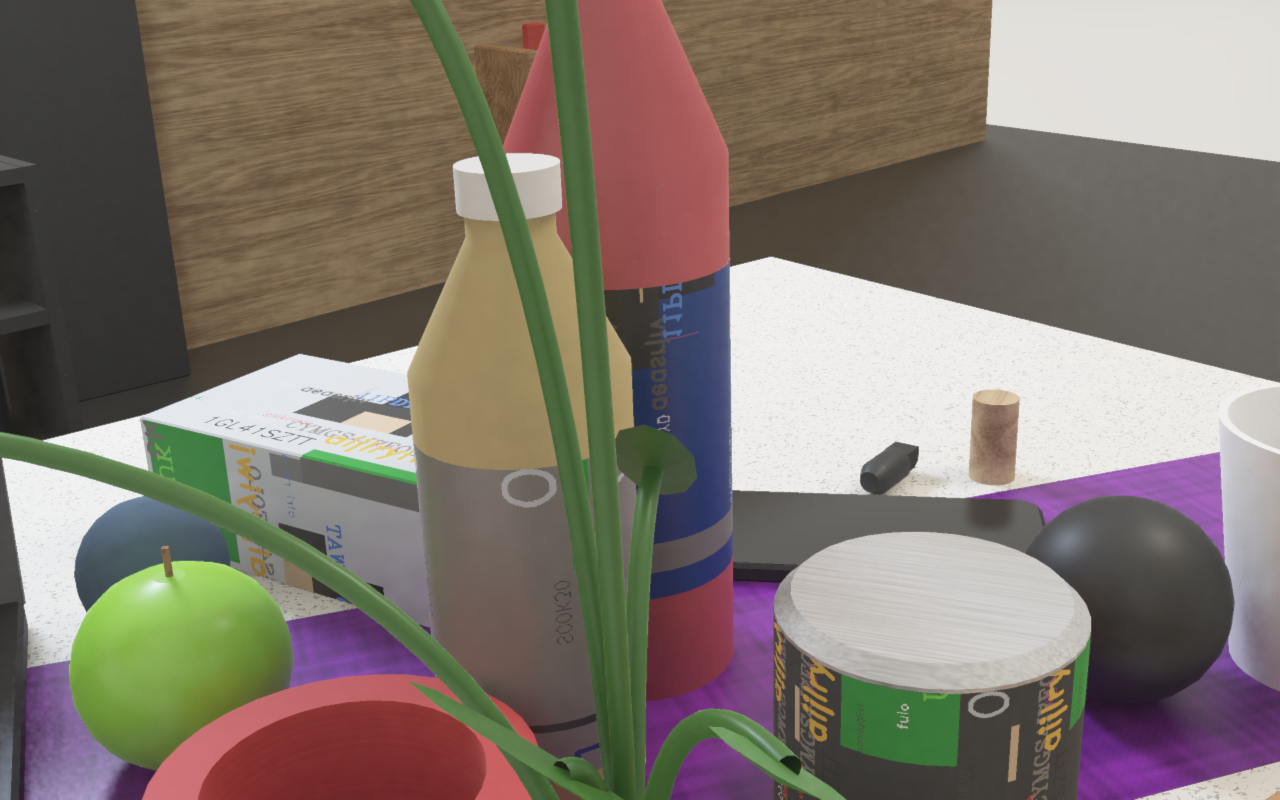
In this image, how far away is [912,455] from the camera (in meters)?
0.671

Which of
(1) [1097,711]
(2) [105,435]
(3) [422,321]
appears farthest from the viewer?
(3) [422,321]

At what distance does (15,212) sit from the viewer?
1434 mm

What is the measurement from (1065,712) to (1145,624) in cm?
14.7

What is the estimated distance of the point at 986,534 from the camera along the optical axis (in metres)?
0.596

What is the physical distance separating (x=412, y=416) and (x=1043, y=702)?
7.68 inches

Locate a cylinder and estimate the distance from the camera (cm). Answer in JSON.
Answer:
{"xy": [993, 437], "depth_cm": 65.6}

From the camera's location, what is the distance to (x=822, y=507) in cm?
62.7

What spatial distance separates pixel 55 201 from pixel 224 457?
2486 mm

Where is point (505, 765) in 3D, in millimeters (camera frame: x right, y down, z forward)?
(-36, 98, 383)

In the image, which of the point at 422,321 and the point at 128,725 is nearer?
the point at 128,725

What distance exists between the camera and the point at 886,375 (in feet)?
2.670

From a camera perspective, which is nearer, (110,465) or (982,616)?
(110,465)

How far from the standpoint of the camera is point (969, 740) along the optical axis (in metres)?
0.309

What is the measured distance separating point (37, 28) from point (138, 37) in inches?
7.68

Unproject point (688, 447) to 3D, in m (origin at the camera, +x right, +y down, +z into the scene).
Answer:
(0.016, 0.016, 0.473)

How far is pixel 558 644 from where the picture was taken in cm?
41.6

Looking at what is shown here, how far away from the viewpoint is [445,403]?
39.5 centimetres
